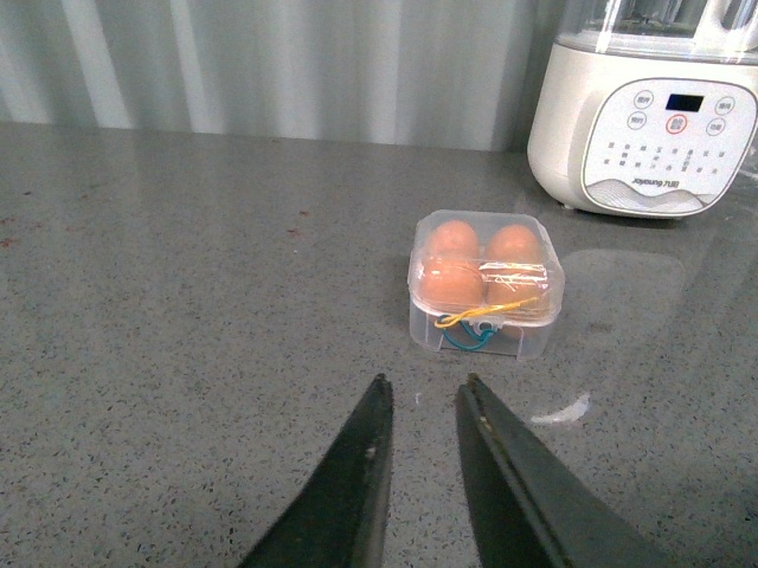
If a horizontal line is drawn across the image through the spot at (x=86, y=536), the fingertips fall above it.
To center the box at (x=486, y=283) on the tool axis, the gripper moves 6.1 centimetres right and 7.9 centimetres down.
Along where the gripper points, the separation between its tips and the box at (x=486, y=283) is 18.9 centimetres.
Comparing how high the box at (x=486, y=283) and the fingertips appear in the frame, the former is higher.
